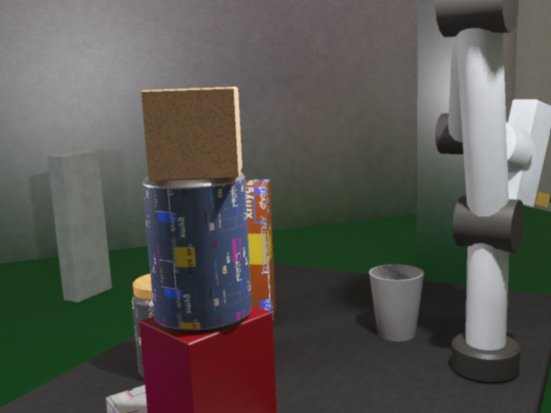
Question: The spot at (136, 298) is how far from the camera? (Unit: mm)
Answer: 714 millimetres

Question: Is the cup at (396, 300) more remote from the camera than the can at (198, 252)? Answer yes or no.
Answer: yes

Question: Determine whether the spot at (485, 109) or the box at (192, 133) is closer to the camera.
Answer: the box at (192, 133)

Question: how far away is the spot at (73, 182) from the camera in this shot
(Unit: mm)
Answer: 2838 millimetres

Question: What distance is the spot at (262, 256) from the camera at? (Unit: mm)
Answer: 852 millimetres

Question: Give the range difference of the spot at (402, 272) relative to the spot at (471, 74). (Unit: mm)
Answer: 245 millimetres

